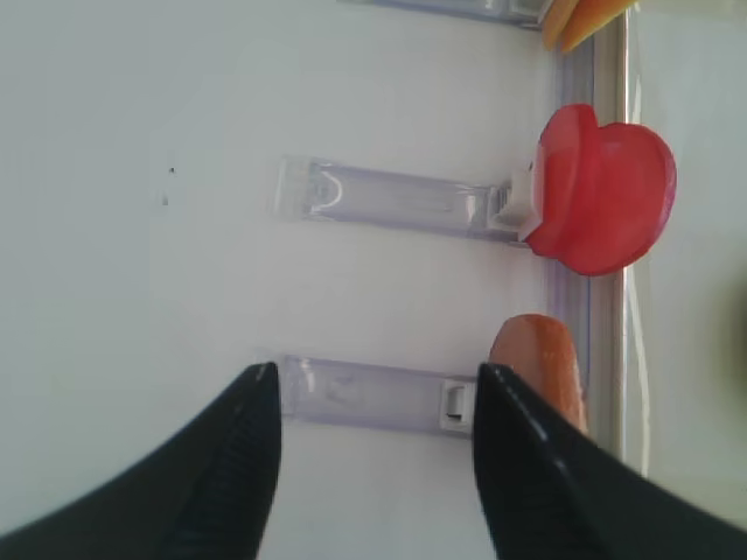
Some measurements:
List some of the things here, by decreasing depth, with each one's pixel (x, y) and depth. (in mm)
1. clear plastic strip: [308, 188]; 335 mm
2. clear plastic strip: [318, 391]; 308 mm
3. red plastic heart: [609, 190]; 285 mm
4. orange plastic piece: [539, 349]; 237 mm

